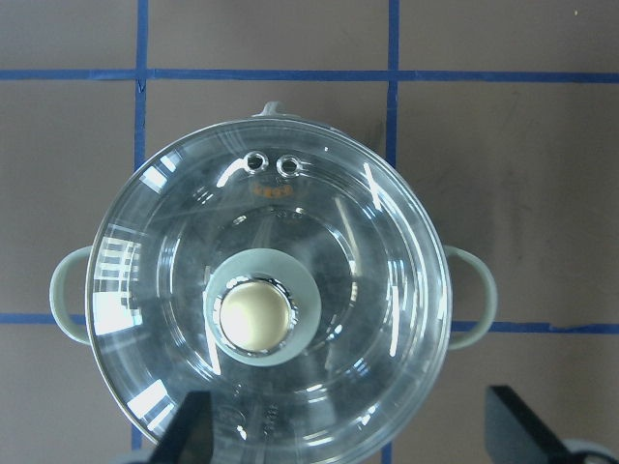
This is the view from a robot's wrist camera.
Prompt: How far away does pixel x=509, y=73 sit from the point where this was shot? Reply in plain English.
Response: Pixel x=509, y=73 has a depth from the camera of 42 centimetres.

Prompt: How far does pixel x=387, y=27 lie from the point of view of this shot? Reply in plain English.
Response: The camera sees pixel x=387, y=27 at a depth of 42 centimetres.

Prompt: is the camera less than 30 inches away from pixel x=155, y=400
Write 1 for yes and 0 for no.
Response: 1

